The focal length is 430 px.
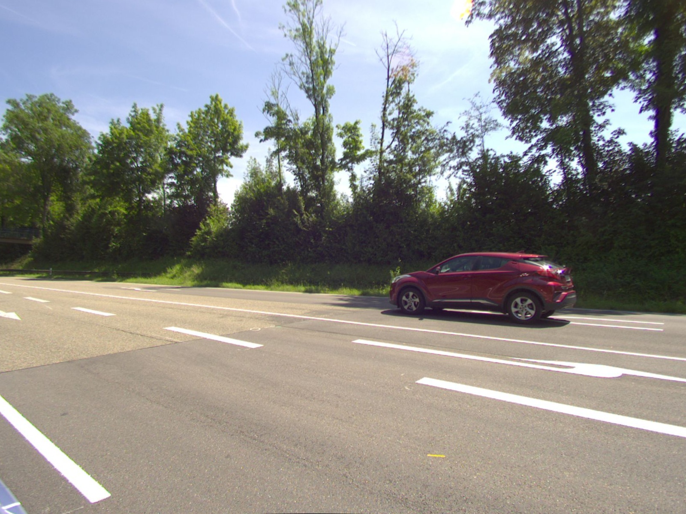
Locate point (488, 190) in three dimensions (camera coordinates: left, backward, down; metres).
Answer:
(-6.86, -20.70, -3.06)

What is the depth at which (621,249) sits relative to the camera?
16660 millimetres

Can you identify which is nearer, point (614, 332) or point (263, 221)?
point (614, 332)

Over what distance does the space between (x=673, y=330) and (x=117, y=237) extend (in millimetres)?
43516

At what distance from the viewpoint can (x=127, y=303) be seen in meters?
14.1

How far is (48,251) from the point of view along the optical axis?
50.6m

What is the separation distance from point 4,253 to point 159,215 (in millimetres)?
41116

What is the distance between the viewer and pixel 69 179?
4968 cm

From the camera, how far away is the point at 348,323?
9.57 metres

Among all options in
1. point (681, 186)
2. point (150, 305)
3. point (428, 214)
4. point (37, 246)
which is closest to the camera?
point (150, 305)

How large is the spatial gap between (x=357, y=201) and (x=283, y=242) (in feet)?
18.4

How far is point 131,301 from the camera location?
15024 millimetres

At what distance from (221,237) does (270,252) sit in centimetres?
645

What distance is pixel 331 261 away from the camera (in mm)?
24256

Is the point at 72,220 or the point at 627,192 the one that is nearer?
the point at 627,192

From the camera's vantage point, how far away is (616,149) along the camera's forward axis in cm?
1889

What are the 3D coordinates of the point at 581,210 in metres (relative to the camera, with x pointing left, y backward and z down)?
(-9.69, -18.15, -1.85)

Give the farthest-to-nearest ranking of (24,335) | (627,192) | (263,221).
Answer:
(263,221) → (627,192) → (24,335)

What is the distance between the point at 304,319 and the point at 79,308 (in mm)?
7778

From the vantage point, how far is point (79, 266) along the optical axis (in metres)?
44.5

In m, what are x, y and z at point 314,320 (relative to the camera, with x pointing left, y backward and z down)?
(0.68, -9.88, 1.43)

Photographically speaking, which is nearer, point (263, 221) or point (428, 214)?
point (428, 214)

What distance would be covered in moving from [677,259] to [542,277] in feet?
32.6
